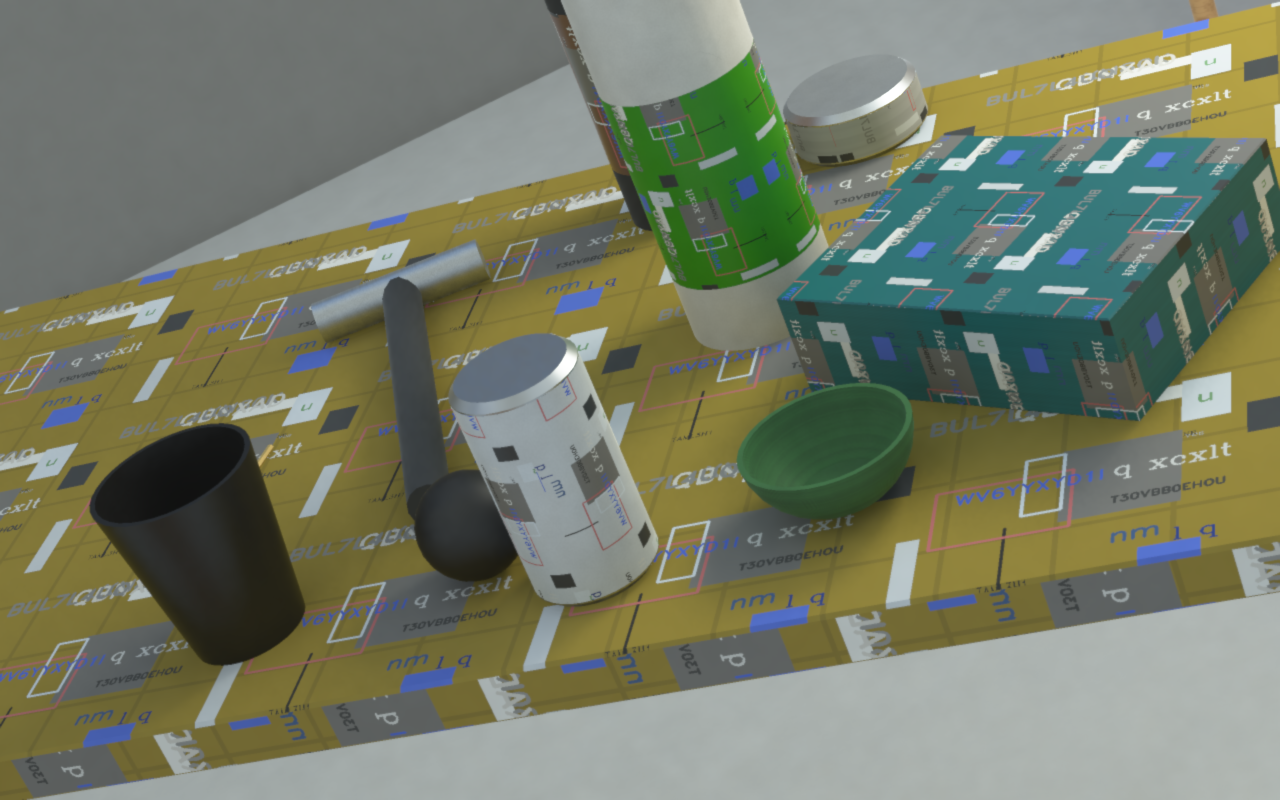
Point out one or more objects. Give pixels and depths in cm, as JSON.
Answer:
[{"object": "box", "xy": [1040, 271], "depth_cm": 126.1}]

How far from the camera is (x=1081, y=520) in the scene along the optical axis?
1.18 meters

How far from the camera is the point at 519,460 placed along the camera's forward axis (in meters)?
1.22

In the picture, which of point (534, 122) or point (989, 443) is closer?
point (989, 443)

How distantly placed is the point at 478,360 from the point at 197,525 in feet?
0.55

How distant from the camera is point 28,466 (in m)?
1.63

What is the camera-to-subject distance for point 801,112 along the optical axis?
1579 millimetres

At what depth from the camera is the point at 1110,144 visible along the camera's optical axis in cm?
134.8

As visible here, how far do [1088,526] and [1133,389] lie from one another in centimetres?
8.5

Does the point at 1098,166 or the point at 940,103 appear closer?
the point at 1098,166

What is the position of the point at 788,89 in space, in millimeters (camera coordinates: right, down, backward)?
(204, -427, -3564)

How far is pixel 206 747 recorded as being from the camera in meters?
1.30

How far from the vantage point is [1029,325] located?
1234mm

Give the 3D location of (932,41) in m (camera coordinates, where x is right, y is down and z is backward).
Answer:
(0.398, -0.488, -3.530)

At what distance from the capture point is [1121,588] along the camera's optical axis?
3.756ft

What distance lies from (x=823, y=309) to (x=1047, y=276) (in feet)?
0.40

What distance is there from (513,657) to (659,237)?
281 millimetres

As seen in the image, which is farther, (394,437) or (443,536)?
(394,437)
